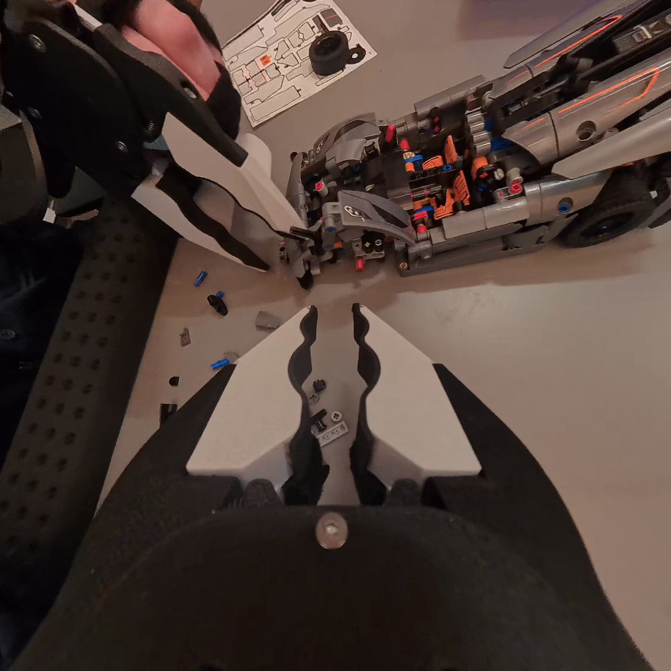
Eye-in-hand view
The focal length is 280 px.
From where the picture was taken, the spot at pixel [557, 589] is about 46 mm away.
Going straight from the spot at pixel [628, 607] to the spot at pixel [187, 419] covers 246 mm.
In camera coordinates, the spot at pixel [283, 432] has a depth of 71 mm.
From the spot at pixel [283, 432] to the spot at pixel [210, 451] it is 17 mm.
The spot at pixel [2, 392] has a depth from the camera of 271 mm.
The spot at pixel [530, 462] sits 65 mm from the camera.
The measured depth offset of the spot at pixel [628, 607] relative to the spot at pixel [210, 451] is 86 mm.
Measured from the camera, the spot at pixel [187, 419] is 74 mm away.
